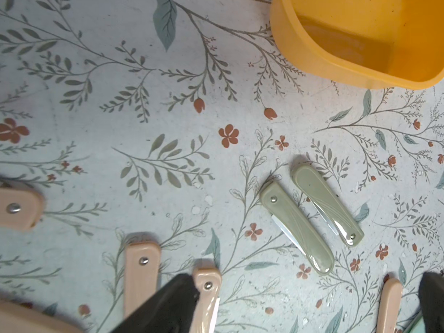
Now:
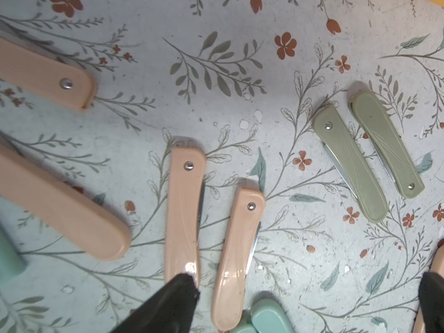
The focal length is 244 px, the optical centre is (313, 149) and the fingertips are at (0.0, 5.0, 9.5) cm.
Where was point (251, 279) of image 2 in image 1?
out of view
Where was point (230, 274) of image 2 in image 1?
out of view
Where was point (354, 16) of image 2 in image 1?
[287, 102]
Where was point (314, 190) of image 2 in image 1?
[267, 256]
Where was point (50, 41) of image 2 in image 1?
out of view
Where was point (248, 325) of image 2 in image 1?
out of view
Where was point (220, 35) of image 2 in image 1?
[167, 136]
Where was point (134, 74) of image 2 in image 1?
[84, 184]
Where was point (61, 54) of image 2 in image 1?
[7, 178]
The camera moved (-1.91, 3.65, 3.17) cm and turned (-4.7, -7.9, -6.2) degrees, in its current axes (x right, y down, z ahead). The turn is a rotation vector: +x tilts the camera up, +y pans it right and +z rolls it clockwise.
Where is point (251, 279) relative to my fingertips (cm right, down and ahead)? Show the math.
Same point in image 1: out of view, so can't triangulate
Estimated depth ≈ 19.1 cm
Right of the camera ≈ -4.8 cm
Down from the camera ≈ 9.6 cm
Offset = (right, down, depth) - fingertips = (-4.8, 9.6, 19.1) - (0.0, 5.0, 9.5) = (-4.8, 4.6, 9.6) cm
If I closed now, would that point be between the fingertips? no
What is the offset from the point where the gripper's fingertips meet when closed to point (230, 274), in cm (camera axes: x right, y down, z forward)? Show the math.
Same point in image 1: out of view, so can't triangulate
Estimated depth ≈ 17.5 cm
Right of the camera ≈ -6.0 cm
Down from the camera ≈ 8.5 cm
Offset = (right, down, depth) - fingertips = (-6.0, 8.5, 17.5) - (0.0, 5.0, 9.5) = (-6.0, 3.5, 8.0) cm
If I closed now, would that point be between the fingertips? no
